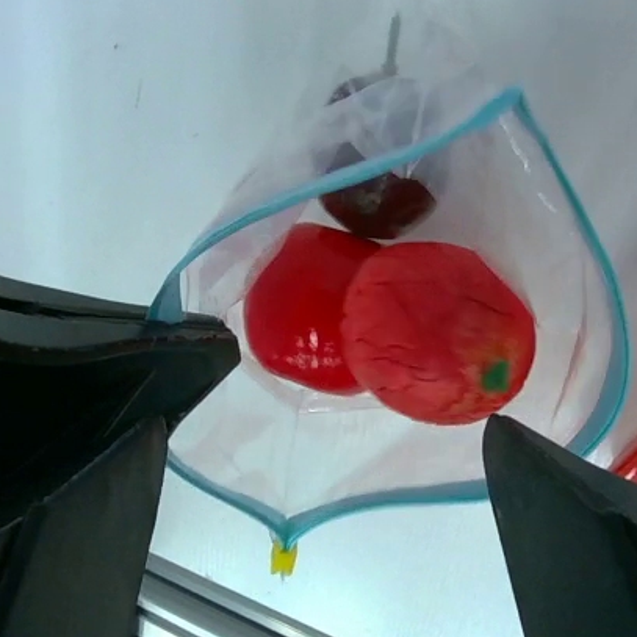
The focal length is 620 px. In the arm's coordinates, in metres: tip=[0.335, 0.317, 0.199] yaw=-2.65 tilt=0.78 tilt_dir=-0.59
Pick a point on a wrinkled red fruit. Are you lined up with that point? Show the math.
Wrinkled red fruit: pixel (437, 334)
Going straight down, the gripper lands at: (404, 373)
Offset right in the image ≈ 0.011 m
Offset up in the image ≈ 0.014 m
Image right, in the arm's axes = (cos(yaw), sin(yaw)) = (cos(-2.65), sin(-2.65)) = (-0.882, -0.472)
Image up, in the arm's axes = (-sin(yaw), cos(yaw)) = (0.472, -0.882)
Move = offset right · image right + offset up · image up = 0.011 · (-0.882, -0.472) + 0.014 · (0.472, -0.882) = (-0.003, -0.018) m
Target = tip + move = (0.335, 0.317) + (-0.003, -0.018) = (0.332, 0.299) m
Distance to move = √((-0.003)² + (-0.018)²) = 0.018 m
Lined up (within 0.02 m)? 0.018 < 0.02, so yes
